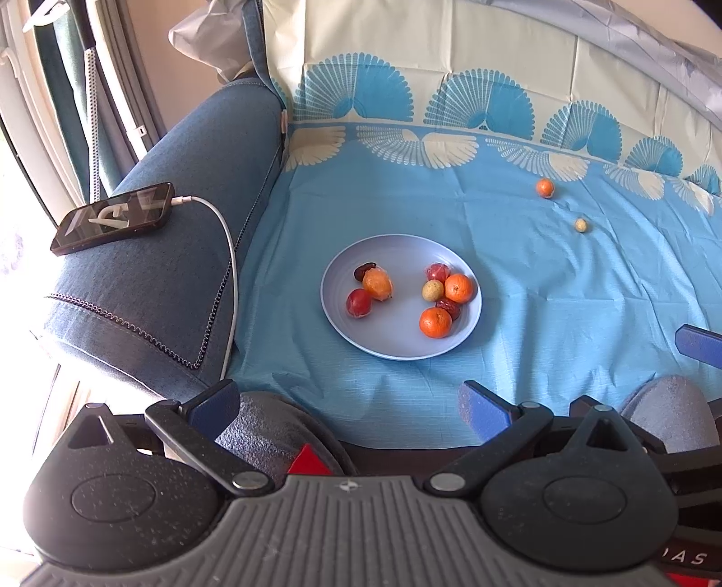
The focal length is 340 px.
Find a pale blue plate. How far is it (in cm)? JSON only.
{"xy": [389, 333], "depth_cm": 38.8}
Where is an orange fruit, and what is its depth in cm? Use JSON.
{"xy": [434, 323], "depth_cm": 36.8}
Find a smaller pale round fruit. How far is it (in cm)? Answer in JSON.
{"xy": [432, 292], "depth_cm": 40.2}
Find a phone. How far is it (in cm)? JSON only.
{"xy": [126, 215], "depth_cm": 29.7}
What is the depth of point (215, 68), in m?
0.60
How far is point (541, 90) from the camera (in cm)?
57.4
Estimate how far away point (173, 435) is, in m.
0.07
